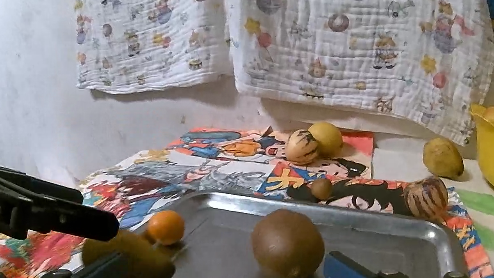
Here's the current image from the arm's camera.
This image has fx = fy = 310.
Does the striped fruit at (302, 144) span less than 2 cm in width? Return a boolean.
false
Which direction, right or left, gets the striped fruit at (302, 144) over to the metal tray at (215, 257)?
left
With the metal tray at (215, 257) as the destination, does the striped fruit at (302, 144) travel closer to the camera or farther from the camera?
closer
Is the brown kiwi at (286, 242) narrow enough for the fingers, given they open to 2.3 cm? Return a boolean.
false
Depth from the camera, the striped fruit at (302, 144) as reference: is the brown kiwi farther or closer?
closer
